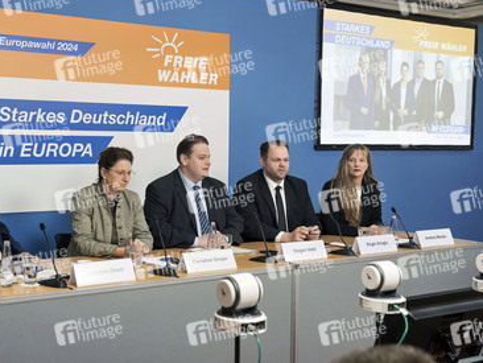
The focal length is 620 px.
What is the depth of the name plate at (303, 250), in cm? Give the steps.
Edges: (278, 253), (326, 249)
Real size across the view ≈ 23.9 cm
Size in the image = sqrt((326 - 278)^2 + (253 - 249)^2) = 48 px
Distance = focal length * real size / size in the image = 620 * 23.9 / 48 = 308.7 cm
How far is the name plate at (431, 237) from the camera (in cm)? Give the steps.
Edges: (414, 240), (452, 236)
Real size across the view ≈ 22.9 cm
Size in the image = sqrt((452 - 414)^2 + (240 - 236)^2) = 38 px
Distance = focal length * real size / size in the image = 620 * 22.9 / 38 = 373.6 cm
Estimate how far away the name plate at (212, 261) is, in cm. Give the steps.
Edges: (182, 263), (235, 258)
Real size across the view ≈ 23.7 cm
Size in the image = sqrt((235 - 182)^2 + (263 - 258)^2) = 53 px
Distance = focal length * real size / size in the image = 620 * 23.7 / 53 = 277.2 cm
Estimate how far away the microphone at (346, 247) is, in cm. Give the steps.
Edges: (329, 214), (352, 256)
Real size across the view ≈ 25.4 cm
Size in the image = sqrt((352 - 329)^2 + (256 - 214)^2) = 48 px
Distance = focal length * real size / size in the image = 620 * 25.4 / 48 = 328.1 cm
